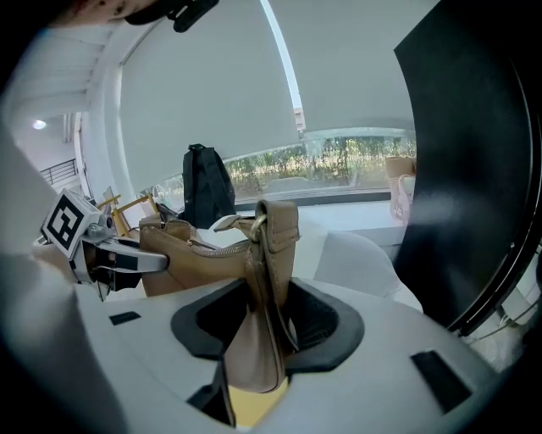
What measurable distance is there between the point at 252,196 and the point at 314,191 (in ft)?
1.469

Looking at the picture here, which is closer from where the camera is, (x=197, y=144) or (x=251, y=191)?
(x=197, y=144)

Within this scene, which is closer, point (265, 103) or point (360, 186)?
point (265, 103)

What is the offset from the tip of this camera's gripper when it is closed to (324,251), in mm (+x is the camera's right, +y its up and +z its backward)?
(173, -60, -260)

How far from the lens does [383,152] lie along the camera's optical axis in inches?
24.54

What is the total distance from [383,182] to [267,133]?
83.6 cm

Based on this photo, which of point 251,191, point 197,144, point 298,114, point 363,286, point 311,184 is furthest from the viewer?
point 251,191

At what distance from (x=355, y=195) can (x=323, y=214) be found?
25.7 centimetres

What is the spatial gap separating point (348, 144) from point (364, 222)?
51.1cm

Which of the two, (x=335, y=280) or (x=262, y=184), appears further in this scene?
(x=262, y=184)

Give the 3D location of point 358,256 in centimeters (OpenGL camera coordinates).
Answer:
(24.6, -11.7, -30.7)

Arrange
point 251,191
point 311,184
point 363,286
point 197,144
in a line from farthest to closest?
point 251,191
point 311,184
point 197,144
point 363,286

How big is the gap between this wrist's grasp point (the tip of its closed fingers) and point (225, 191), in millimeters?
622

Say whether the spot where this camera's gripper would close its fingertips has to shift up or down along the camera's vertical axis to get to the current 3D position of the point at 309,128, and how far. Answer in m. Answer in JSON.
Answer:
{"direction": "up", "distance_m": 0.456}

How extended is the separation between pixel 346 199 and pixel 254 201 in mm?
588

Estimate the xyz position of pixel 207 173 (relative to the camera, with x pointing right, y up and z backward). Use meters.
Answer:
(-0.350, 0.227, -0.641)

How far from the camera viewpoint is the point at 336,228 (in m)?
0.489

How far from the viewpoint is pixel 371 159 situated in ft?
2.199

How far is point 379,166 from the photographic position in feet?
2.206

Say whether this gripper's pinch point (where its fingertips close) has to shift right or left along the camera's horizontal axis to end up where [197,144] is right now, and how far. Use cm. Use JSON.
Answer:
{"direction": "left", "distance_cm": 39.3}

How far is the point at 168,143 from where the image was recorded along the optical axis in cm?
71.0

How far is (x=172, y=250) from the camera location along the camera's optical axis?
0.145 metres

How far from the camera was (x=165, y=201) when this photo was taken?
851 millimetres

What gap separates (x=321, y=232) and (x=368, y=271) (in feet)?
0.586

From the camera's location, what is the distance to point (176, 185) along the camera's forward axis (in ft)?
2.920

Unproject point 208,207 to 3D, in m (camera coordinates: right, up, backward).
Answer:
(-0.337, 0.040, -0.654)

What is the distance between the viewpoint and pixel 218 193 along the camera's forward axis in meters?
0.644
